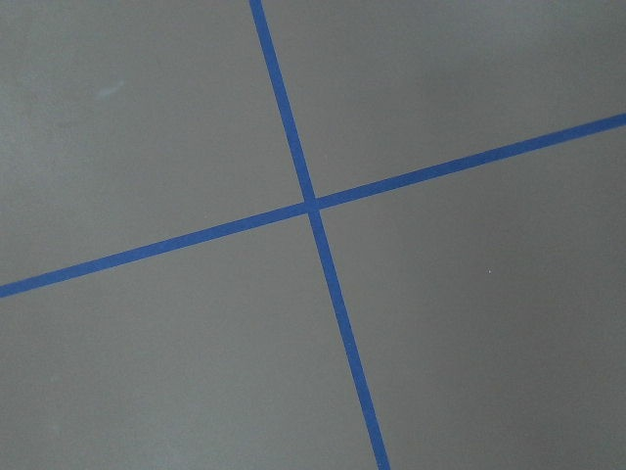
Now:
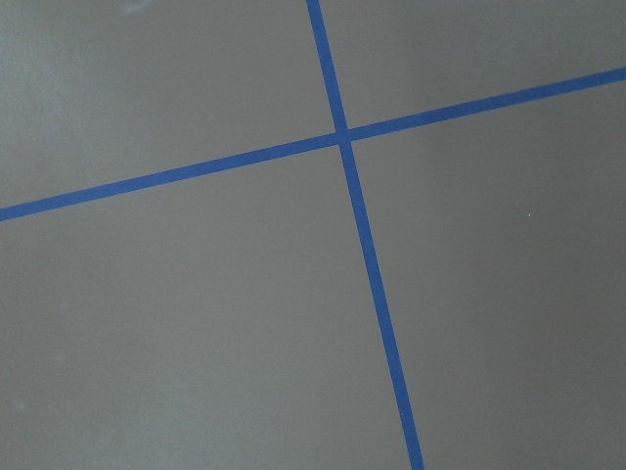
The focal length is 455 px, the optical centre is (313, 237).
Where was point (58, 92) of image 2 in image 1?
[39, 176]
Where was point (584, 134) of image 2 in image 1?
[538, 192]
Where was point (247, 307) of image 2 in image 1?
[230, 371]
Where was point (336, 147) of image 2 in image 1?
[306, 215]
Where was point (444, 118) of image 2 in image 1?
[406, 184]
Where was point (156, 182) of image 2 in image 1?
[137, 257]
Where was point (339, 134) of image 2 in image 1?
[308, 203]
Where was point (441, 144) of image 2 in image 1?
[405, 208]
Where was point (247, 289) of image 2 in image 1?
[229, 354]
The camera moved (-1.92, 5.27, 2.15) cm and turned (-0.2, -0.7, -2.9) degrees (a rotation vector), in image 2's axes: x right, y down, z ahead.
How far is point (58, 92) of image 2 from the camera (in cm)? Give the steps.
In image 1: (39, 176)
Lens distortion: small
Without the rotation = (39, 176) rotated by (0.2, 0.7, 2.9) degrees = (50, 161)
Shift in y = 161 - 92 = 69 px
Pixels from centre = 161 - 237 = -76 px
Depth = (focal length × move down - pixels from centre × move ahead) / shift = (455 × 5.27 - (-76) × 2.15) / 69 = (2397.85 - (-163.4)) / 69 = 2561.25 / 69 = 37.1 cm
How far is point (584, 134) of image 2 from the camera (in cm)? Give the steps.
In image 1: (538, 192)
Lens distortion: small
Without the rotation = (538, 192) rotated by (0.2, 0.7, 2.9) degrees = (547, 202)
Shift in y = 202 - 134 = 68 px
Pixels from centre = 202 - 237 = -35 px
Depth = (focal length × move down - pixels from centre × move ahead) / shift = (455 × 5.27 - (-35) × 2.15) / 68 = (2397.85 - (-75.25)) / 68 = 2473.1 / 68 = 36.4 cm
